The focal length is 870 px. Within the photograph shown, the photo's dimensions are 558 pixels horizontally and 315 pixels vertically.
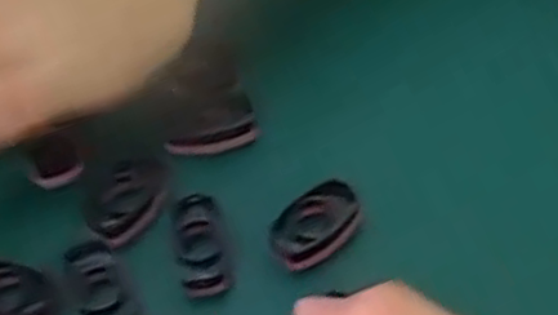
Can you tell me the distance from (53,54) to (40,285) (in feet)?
0.236

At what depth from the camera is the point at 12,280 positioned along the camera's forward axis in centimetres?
26.3

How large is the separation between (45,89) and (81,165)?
0.032 meters

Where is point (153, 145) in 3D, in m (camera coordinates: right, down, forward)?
(-0.042, -0.004, 0.296)

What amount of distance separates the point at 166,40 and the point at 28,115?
5.1cm

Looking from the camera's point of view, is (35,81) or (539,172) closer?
(35,81)

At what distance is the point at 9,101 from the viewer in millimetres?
268

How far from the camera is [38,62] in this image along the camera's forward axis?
0.896 ft

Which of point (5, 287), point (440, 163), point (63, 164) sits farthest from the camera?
point (440, 163)

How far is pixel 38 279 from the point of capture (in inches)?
10.37

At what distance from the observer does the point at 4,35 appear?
0.920ft

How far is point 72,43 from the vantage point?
0.278 meters

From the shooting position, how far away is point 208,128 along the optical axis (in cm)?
29.8

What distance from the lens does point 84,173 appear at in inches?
11.50

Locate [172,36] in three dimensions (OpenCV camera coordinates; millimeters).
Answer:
(-36, -40, 290)

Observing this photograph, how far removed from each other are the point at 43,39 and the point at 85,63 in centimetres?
1.5

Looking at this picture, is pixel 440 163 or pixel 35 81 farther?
pixel 440 163

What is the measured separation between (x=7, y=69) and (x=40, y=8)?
0.025 m

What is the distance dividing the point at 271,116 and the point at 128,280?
0.078m

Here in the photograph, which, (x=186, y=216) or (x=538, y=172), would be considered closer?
(x=186, y=216)

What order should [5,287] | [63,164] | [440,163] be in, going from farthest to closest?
1. [440,163]
2. [63,164]
3. [5,287]

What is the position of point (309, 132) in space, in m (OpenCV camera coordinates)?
(0.011, -0.009, 0.311)

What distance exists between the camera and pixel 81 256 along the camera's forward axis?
27.0 centimetres
